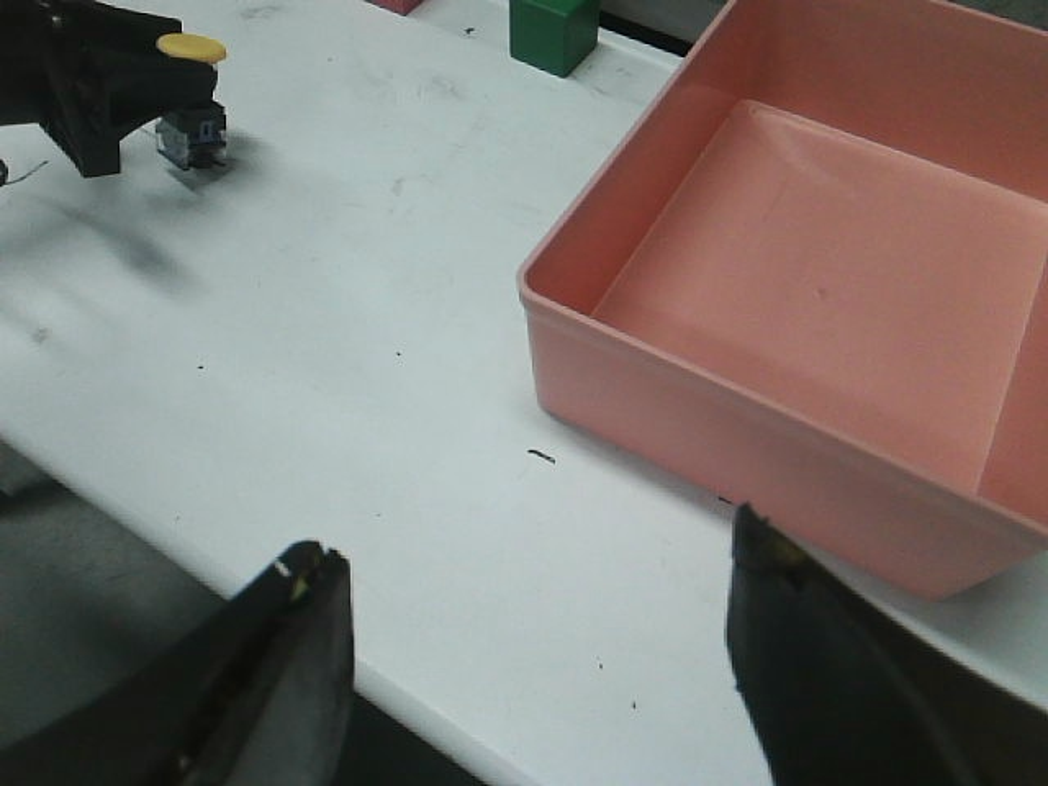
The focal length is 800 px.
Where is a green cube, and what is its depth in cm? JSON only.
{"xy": [551, 31], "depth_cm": 56.4}
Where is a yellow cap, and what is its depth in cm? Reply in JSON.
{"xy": [176, 45], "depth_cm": 45.7}
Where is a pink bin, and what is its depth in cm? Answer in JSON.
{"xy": [788, 298], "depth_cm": 47.1}
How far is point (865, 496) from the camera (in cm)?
33.0
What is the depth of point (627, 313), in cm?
46.2
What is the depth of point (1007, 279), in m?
0.483
